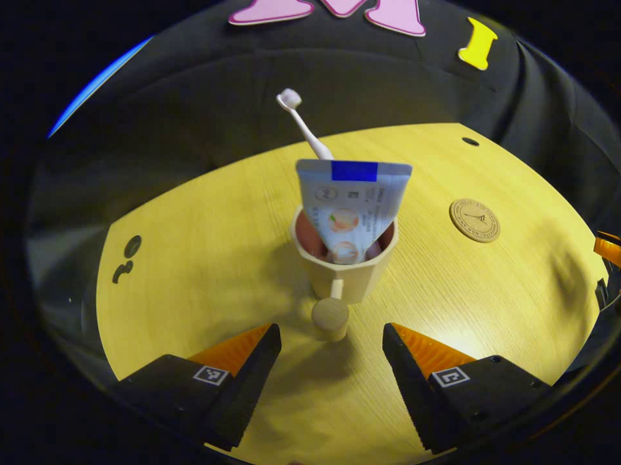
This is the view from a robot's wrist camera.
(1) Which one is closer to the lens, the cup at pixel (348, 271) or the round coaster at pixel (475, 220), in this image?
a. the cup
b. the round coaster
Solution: a. the cup
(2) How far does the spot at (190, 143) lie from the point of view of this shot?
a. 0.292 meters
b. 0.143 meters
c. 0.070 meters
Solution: a. 0.292 meters
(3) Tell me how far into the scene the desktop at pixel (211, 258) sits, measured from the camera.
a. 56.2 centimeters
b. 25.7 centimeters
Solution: b. 25.7 centimeters
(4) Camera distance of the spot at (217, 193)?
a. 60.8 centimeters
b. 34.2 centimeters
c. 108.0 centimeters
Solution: b. 34.2 centimeters
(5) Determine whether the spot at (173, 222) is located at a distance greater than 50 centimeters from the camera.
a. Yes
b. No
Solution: b. No
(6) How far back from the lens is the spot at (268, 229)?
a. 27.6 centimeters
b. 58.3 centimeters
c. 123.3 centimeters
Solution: a. 27.6 centimeters
